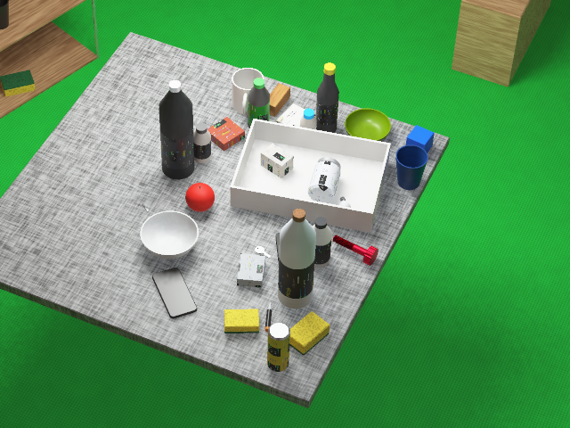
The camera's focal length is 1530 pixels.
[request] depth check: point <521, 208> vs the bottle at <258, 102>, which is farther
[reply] Point <521, 208>.
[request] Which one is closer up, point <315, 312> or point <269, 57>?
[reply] Point <315, 312>.
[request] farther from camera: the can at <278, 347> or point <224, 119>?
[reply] Point <224, 119>.
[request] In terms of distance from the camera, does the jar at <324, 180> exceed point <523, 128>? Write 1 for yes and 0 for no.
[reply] 0
